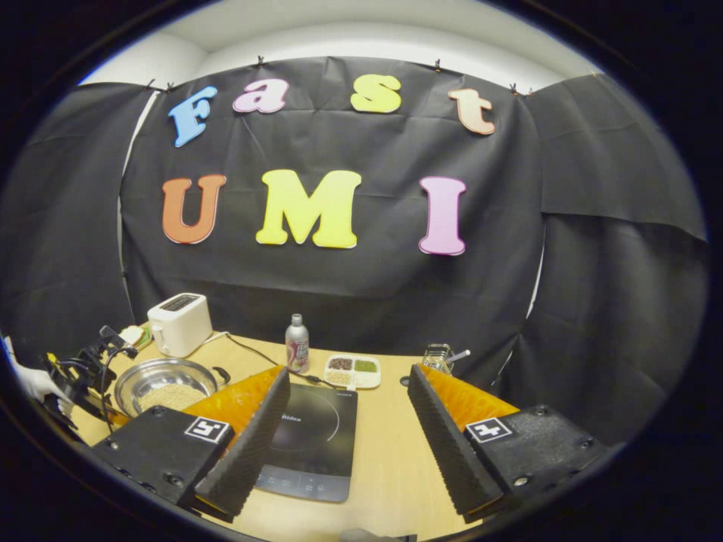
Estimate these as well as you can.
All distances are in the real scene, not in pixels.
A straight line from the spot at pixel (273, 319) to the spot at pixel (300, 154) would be 70.9 cm long.
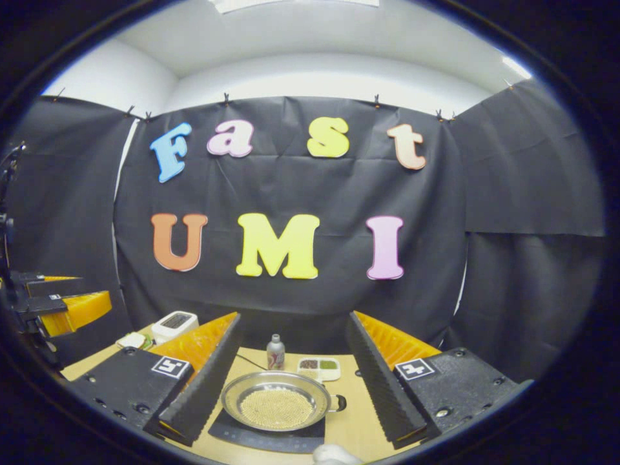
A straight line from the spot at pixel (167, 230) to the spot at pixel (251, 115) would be 85.6 cm long.
